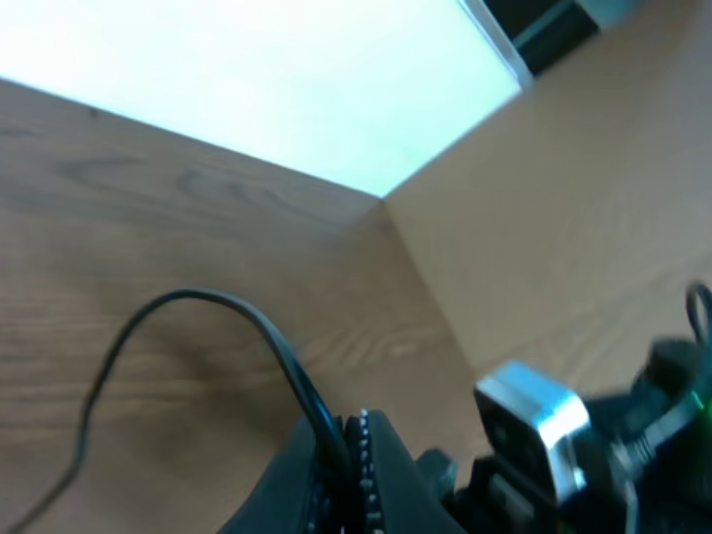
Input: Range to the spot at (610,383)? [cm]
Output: 83 centimeters
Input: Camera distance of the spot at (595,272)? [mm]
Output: 849 millimeters
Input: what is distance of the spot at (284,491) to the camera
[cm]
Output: 6 centimeters
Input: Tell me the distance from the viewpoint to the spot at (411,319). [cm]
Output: 86 centimeters
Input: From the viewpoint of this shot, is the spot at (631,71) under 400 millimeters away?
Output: no
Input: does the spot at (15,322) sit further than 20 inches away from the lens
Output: no
